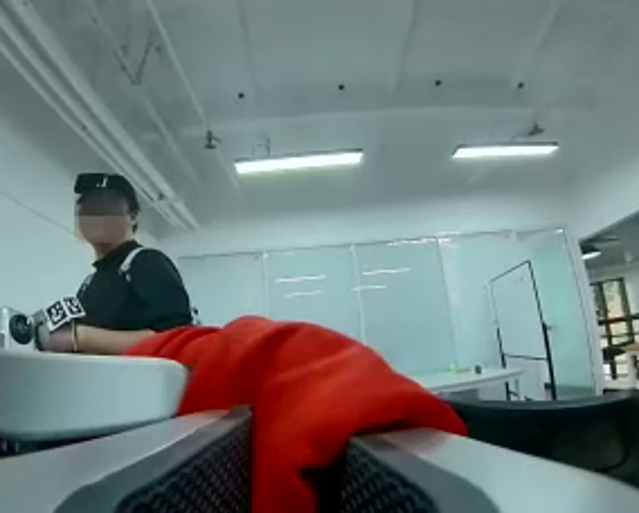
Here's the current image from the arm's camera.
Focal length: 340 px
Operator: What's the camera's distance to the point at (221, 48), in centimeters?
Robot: approx. 269.9 cm
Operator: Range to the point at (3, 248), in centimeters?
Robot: approx. 169.0 cm
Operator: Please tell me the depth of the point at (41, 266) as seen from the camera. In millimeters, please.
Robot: approx. 2048 mm
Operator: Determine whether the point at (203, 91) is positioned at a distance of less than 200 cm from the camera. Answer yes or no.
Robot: no
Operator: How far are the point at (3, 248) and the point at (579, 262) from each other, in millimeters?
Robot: approx. 6377 mm
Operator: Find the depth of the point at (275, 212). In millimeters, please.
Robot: approx. 4324 mm
